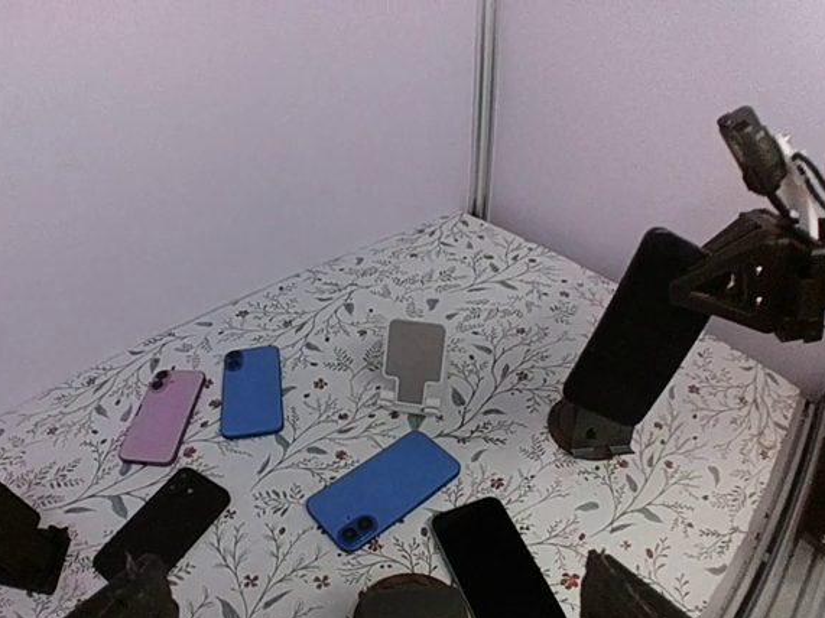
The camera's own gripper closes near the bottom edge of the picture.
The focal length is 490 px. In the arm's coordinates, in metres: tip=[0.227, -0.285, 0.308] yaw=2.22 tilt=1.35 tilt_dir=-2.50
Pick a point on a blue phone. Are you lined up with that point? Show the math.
Blue phone: pixel (354, 508)
Going straight down, the gripper lands: below the picture
Error right in the picture ≈ -0.013 m
Error up in the picture ≈ 0.204 m
Picture right, in the arm's axes = (cos(yaw), sin(yaw)) = (cos(2.22), sin(2.22)) = (-0.605, 0.797)
Picture up, in the arm's axes = (-sin(yaw), cos(yaw)) = (-0.797, -0.605)
Move = error right × picture right + error up × picture up = -0.013 × (-0.605, 0.797) + 0.204 × (-0.797, -0.605) = (-0.155, -0.134) m
Target = tip + move = (0.227, -0.285) + (-0.155, -0.134) = (0.072, -0.419) m
Distance to move = √((-0.155)² + (-0.134)²) = 0.205 m
Lined up (within 0.02 m)? 0.205 ≥ 0.02, so no
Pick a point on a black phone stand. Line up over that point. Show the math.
Black phone stand: pixel (18, 555)
Going straight down, the gripper lands: below the picture
Error right in the picture ≈ -0.318 m
Error up in the picture ≈ 0.102 m
Picture right, in the arm's axes = (cos(yaw), sin(yaw)) = (cos(2.22), sin(2.22)) = (-0.605, 0.797)
Picture up, in the arm's axes = (-sin(yaw), cos(yaw)) = (-0.797, -0.605)
Move = error right × picture right + error up × picture up = -0.318 × (-0.605, 0.797) + 0.102 × (-0.797, -0.605) = (0.111, -0.315) m
Target = tip + move = (0.227, -0.285) + (0.111, -0.315) = (0.338, -0.600) m
Distance to move = √(0.111² + (-0.315)²) = 0.334 m
Lined up already (within 0.02 m)? 0.334 ≥ 0.02, so no
